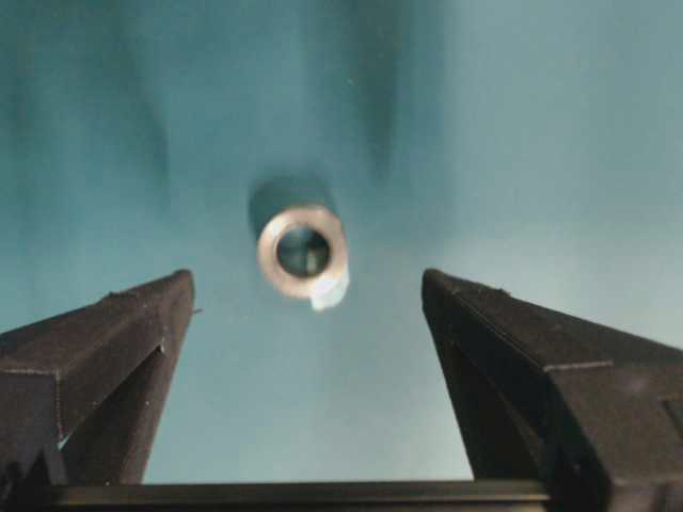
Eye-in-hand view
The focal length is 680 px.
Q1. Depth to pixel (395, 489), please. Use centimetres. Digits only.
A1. 7.7

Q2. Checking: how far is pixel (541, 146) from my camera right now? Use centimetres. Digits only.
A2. 18.2

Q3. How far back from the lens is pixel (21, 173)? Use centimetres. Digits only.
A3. 18.2

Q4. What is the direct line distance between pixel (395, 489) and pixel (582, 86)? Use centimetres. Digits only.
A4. 13.8

